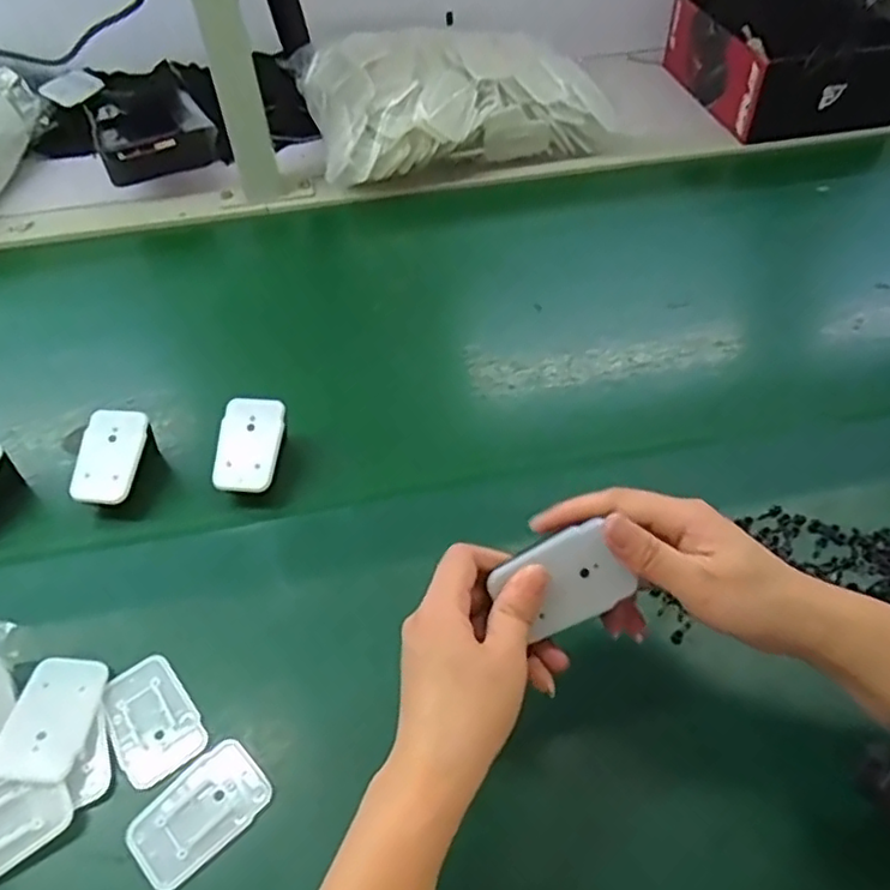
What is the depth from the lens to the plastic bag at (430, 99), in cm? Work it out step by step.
Opposite edges: (312, 116), (591, 77)
Real size across the view ≈ 31.3 cm
Size in the image = √((591 − 312)² + (116 − 77)²) = 282 px
Focal length ≈ 720 px
Depth = focal length × real size / size in the image = 720 × 31.3 / 282 = 79.9 cm
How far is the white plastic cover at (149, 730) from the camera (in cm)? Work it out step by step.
Opposite edges: (119, 674), (177, 769)
Real size across the view ≈ 6.5 cm
Size in the image = √((177 − 119)² + (769 − 674)²) = 111 px
Depth = focal length × real size / size in the image = 720 × 6.5 / 111 = 42.2 cm
